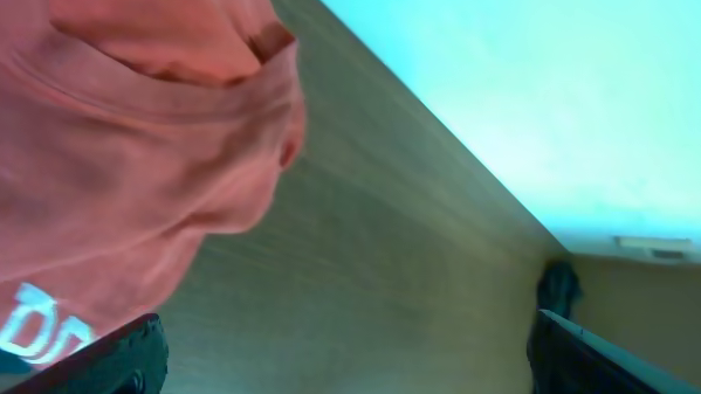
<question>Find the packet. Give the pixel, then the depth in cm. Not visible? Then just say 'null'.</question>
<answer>null</answer>
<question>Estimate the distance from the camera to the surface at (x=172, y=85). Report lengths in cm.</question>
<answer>Approximately 17.4 centimeters.</answer>
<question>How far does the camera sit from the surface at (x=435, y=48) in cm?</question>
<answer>I'd estimate 38.9 centimeters.</answer>
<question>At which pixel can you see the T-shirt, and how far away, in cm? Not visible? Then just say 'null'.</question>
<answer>(x=116, y=139), 15.6 centimeters</answer>
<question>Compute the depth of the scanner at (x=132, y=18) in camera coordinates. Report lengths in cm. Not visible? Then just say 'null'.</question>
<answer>null</answer>
